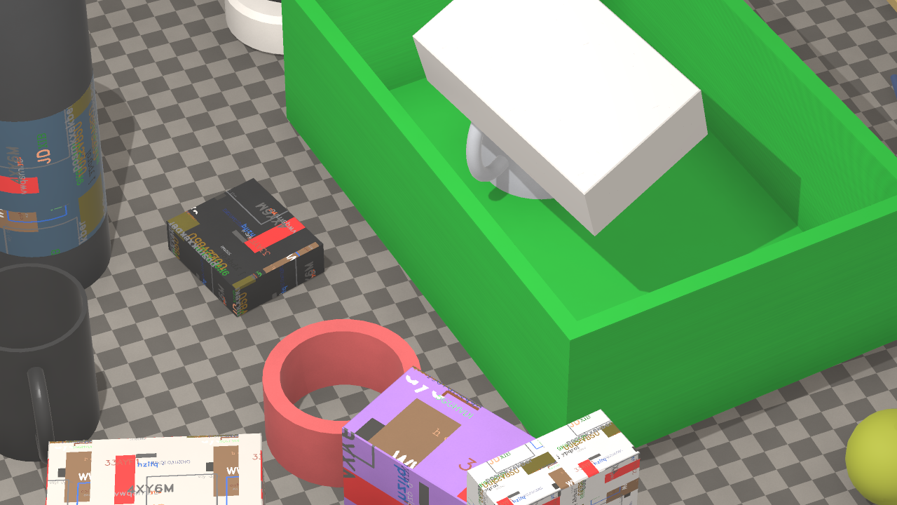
I want to know how far the mug at (48, 373) is from the surface at (300, 116). Answer in a sentence. -> From the mug at (48, 373) to the surface at (300, 116) it is 1.1 feet.
Work out how far the mug at (48, 373) is from the camera's viewpoint. Answer in a sentence. -> Seen from the camera, the mug at (48, 373) lies at a depth of 5.9 feet.
Tell me the distance from the camera to the surface at (464, 80). Answer in a sentence. -> The distance between the lens and the surface at (464, 80) is 6.2 feet.
I want to know how far the box at (565, 97) is from the camera. Answer in a sentence. -> The distance between the lens and the box at (565, 97) is 6.1 feet.
Quick check: how far is the box at (565, 97) from the surface at (464, 80)? Answer in a sentence. -> From the box at (565, 97) to the surface at (464, 80) it is 0.2 feet.
Give me the direct distance from the surface at (548, 219) to the surface at (450, 427). Answer in a sentence. -> A straight line from the surface at (548, 219) to the surface at (450, 427) would be 0.9 feet long.
Along the viewing direction, how far away is the surface at (179, 288)? Answer in a sentence. -> The estimated depth of the surface at (179, 288) from the camera is 6.4 feet.
Find the depth of the surface at (548, 219). Answer in a sentence. -> From where the picture was taken, the surface at (548, 219) is about 6.6 feet away.
